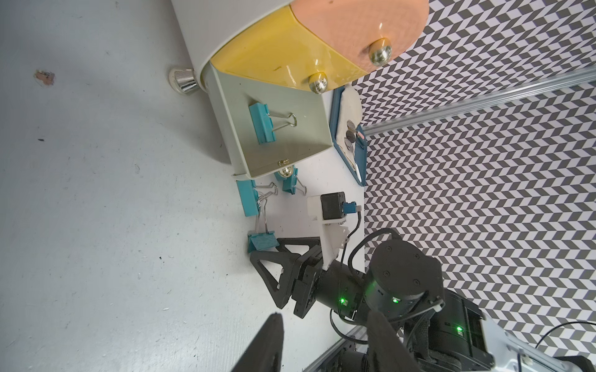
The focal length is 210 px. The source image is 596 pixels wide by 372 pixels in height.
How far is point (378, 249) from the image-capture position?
20.9cm

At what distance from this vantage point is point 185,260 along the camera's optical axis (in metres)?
0.237

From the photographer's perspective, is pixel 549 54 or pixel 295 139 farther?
pixel 549 54

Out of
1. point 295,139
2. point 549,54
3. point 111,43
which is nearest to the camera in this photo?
point 111,43

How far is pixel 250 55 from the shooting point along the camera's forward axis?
6.54 inches

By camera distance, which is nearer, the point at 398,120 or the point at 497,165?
the point at 497,165

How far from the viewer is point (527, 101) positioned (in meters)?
0.700

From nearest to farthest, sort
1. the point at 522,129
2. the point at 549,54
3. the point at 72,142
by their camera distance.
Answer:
the point at 72,142 → the point at 549,54 → the point at 522,129

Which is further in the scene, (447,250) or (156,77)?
(447,250)

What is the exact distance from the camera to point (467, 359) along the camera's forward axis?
20.9 centimetres

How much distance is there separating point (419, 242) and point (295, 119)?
0.674 m

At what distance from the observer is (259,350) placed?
0.221 ft

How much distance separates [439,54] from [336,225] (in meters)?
0.621

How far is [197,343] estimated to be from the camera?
0.242 meters

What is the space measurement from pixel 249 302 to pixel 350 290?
0.522ft

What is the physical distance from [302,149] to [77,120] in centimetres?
26.5

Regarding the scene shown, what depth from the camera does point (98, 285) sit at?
175mm

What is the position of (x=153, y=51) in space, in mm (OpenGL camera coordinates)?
(-171, 146, -224)

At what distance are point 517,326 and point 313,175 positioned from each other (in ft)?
2.475

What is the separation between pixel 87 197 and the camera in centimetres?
17.3

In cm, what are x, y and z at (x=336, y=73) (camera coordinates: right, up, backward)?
(3.2, 14.7, -26.6)

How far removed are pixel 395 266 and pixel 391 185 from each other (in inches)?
28.79

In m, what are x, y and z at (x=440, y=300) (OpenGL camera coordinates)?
(0.123, -0.094, -0.201)
